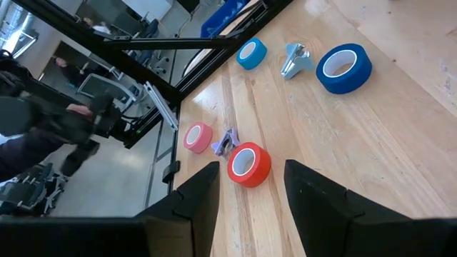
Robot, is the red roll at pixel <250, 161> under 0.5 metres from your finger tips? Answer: yes
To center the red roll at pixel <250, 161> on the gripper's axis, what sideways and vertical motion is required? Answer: 0.019 metres to the right, 0.104 metres down
